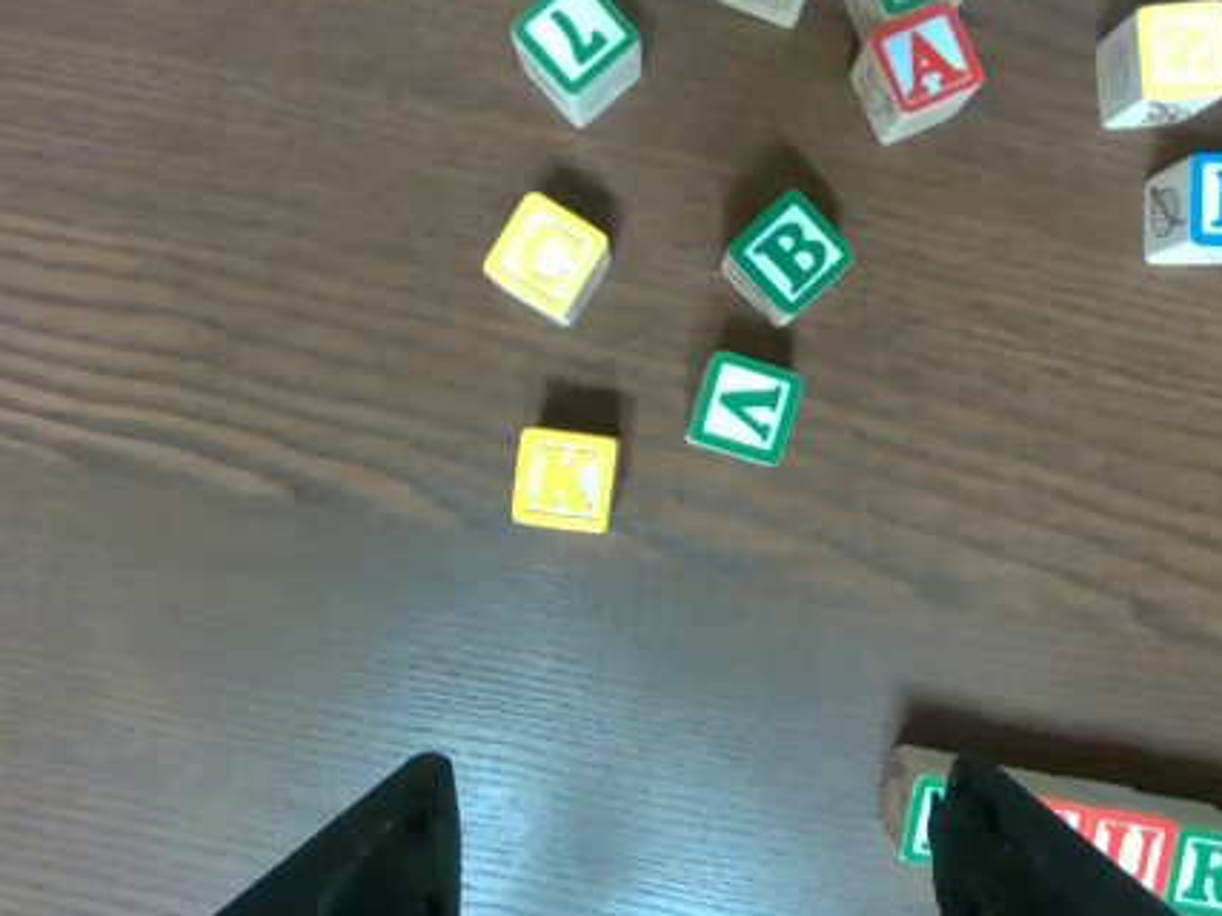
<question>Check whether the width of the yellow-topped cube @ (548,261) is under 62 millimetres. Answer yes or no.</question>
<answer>Yes</answer>
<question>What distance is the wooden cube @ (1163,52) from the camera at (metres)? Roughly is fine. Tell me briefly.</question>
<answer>The wooden cube @ (1163,52) is at a depth of 0.30 metres.</answer>
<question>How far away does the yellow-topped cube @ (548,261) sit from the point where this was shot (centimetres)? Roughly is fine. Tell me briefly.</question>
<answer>Measured from the camera, the yellow-topped cube @ (548,261) is 29 centimetres away.</answer>
